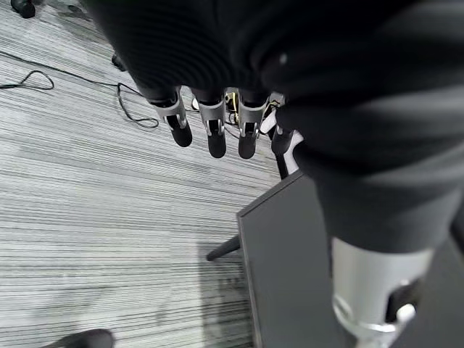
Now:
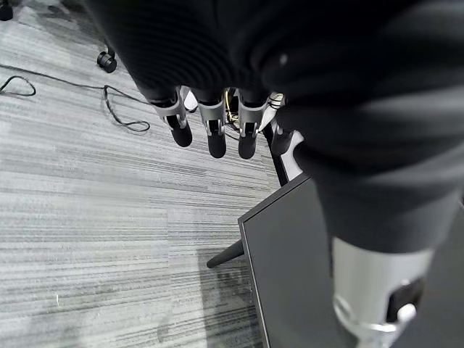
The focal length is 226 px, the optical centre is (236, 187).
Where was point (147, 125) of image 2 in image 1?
[156, 122]
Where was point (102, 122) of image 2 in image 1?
[114, 118]
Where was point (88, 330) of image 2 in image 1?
[91, 308]
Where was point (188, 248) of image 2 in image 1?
[189, 240]
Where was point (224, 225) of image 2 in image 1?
[225, 222]
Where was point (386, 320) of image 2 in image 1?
on the gripper
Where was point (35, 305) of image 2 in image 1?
[44, 282]
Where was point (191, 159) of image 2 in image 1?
[197, 157]
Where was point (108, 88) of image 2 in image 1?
[121, 85]
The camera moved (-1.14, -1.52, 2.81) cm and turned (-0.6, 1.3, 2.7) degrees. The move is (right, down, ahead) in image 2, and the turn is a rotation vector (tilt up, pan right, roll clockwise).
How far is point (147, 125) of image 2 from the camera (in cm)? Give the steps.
Match in image 1: (156, 122)
Lens distortion: small
Corrected for the turn = (156, 122) rotated by (0.6, -1.3, -2.7) degrees = (147, 123)
Parallax in y = 123 − 125 = -2 px, too small to triangulate
Depth by eye ≈ 76.1 cm
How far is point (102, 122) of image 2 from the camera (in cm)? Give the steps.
Match in image 1: (114, 118)
Lens distortion: small
Corrected for the turn = (114, 118) rotated by (0.6, -1.3, -2.7) degrees = (104, 121)
Parallax in x = 104 − 102 = 2 px, too small to triangulate
Depth by eye ≈ 68.2 cm
